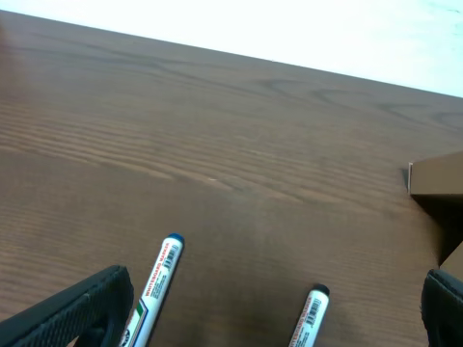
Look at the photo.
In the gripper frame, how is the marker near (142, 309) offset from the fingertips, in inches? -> 3.5 inches to the left, 4.0 inches down, 3.0 inches forward
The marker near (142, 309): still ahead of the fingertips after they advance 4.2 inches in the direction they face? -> no
